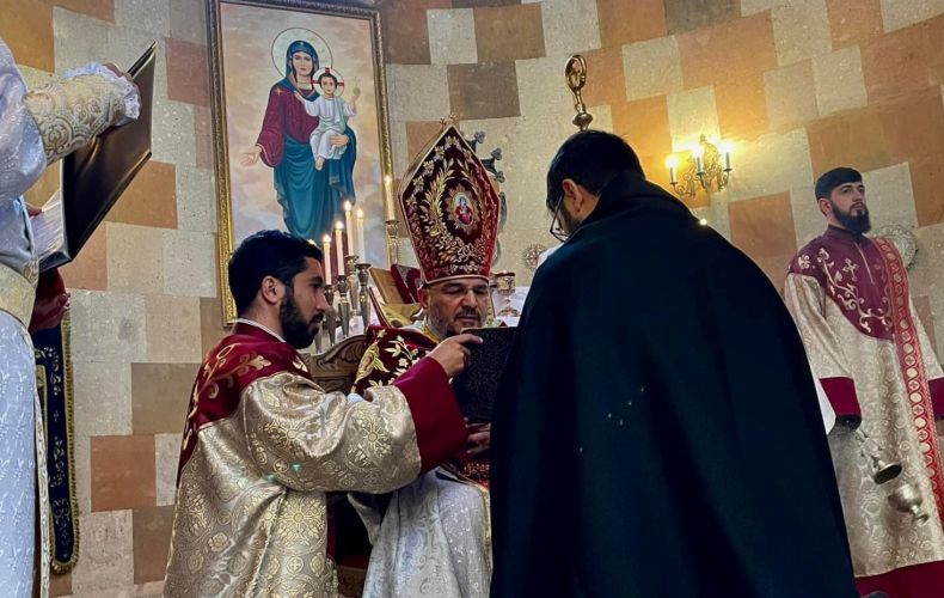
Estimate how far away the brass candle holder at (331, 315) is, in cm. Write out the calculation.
Opposite edges: (330, 285), (330, 346)
Real size ≈ 29.6 cm
Size in pixels = 346 − 285 = 61 px
Focal length ≈ 1020 px
Distance = focal length × real size / size in pixels = 1020 × 29.6 / 61 = 495.0 cm
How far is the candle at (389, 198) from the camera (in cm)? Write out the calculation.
Opposite edges: (388, 174), (390, 221)
Real size ≈ 35.6 cm
Size in pixels = √((390 − 388)² + (221 − 174)²) = 47 px
Distance = focal length × real size / size in pixels = 1020 × 35.6 / 47 = 772.6 cm
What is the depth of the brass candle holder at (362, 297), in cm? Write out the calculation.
Opposite edges: (362, 262), (362, 332)
Real size ≈ 33.0 cm
Size in pixels = 332 − 262 = 70 px
Distance = focal length × real size / size in pixels = 1020 × 33.0 / 70 = 480.9 cm
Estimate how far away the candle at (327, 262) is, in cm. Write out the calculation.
Opposite edges: (326, 233), (327, 285)
Real size ≈ 29.5 cm
Size in pixels = √((327 − 326)² + (285 − 233)²) = 52 px
Distance = focal length × real size / size in pixels = 1020 × 29.5 / 52 = 578.7 cm
